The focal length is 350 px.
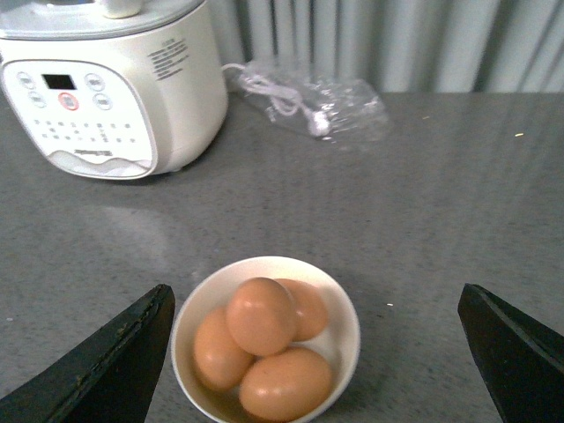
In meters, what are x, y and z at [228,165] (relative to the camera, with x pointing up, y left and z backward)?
(0.064, 0.068, -0.441)

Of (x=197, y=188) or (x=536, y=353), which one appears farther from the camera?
(x=197, y=188)

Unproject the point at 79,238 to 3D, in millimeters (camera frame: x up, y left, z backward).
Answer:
(-23, 210, -359)

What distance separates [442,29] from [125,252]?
0.532 metres

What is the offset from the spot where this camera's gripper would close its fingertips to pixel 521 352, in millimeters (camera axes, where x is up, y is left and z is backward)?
(-8, -46, 22)

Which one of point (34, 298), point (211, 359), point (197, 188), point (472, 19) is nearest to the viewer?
point (211, 359)

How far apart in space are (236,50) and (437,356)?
50.9 cm

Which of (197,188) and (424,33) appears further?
(424,33)

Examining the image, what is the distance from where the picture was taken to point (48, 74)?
320mm

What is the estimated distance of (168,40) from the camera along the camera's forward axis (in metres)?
0.328

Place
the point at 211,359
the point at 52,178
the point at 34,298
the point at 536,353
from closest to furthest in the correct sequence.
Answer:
the point at 536,353 → the point at 211,359 → the point at 34,298 → the point at 52,178

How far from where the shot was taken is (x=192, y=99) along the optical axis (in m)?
0.376

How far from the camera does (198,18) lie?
0.371 m

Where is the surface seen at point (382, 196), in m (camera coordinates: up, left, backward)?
(0.021, -0.108, -0.382)

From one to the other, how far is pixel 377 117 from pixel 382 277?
0.246 m

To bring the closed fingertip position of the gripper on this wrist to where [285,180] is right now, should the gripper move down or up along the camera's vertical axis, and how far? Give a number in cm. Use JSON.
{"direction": "up", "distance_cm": 6.4}

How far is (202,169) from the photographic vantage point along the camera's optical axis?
0.438 meters

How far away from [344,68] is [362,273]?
1.235 feet

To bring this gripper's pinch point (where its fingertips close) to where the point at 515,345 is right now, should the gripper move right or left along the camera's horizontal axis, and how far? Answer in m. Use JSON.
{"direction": "right", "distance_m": 0.045}

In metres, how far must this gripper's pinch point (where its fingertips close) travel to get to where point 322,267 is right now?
0.217

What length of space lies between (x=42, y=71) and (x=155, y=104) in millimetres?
101

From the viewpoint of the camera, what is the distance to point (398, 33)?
515mm

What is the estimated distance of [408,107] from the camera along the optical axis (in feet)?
1.742

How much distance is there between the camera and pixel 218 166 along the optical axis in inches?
17.35

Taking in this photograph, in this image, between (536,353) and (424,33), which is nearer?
(536,353)

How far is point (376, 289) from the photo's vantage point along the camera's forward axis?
0.293m

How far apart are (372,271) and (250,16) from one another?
1.408ft
